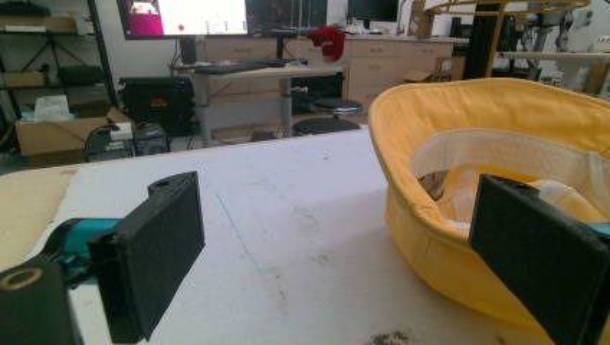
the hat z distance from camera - 1.7 meters
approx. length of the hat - 0.2 meters
